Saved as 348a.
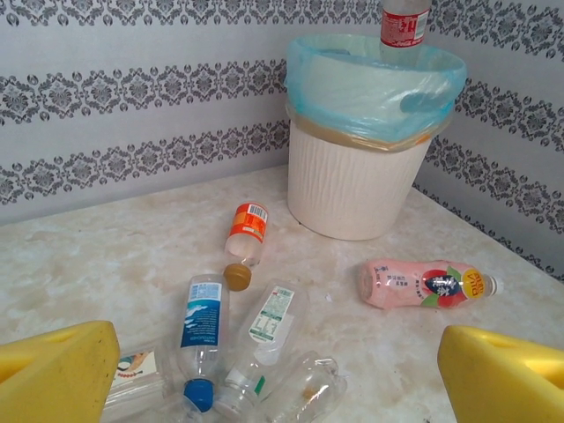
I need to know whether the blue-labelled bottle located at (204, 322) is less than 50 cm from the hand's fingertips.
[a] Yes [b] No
a
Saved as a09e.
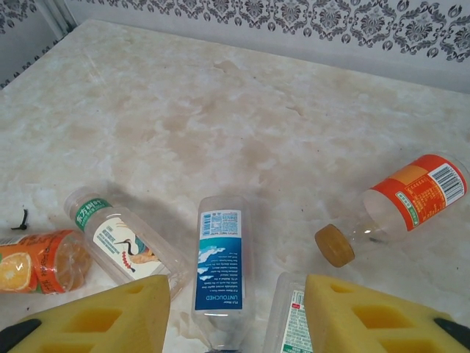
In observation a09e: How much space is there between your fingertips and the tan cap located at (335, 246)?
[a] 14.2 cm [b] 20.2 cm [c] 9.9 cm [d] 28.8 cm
b
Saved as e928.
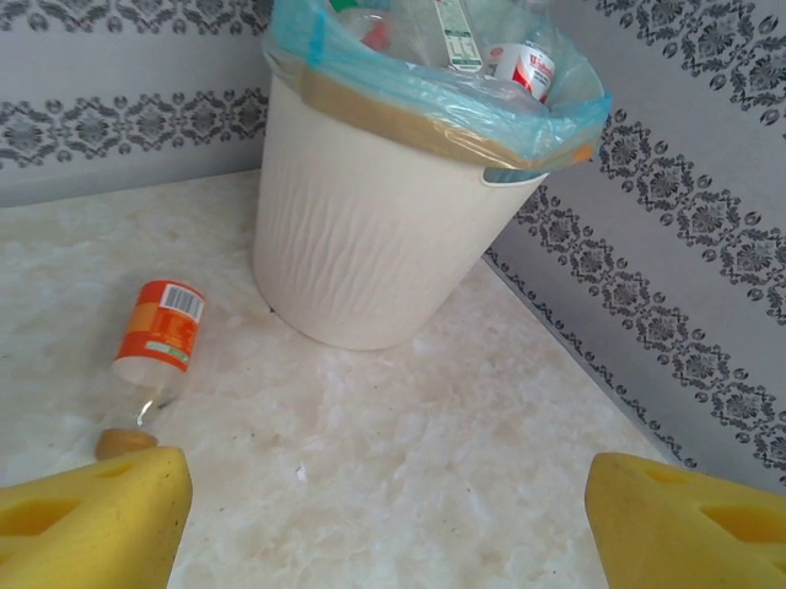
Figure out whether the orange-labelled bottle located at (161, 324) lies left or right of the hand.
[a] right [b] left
b
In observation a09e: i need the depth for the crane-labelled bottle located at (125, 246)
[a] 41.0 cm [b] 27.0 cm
b
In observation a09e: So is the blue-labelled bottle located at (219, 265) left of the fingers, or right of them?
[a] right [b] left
b
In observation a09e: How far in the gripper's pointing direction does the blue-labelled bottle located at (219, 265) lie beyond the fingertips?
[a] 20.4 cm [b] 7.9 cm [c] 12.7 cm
c
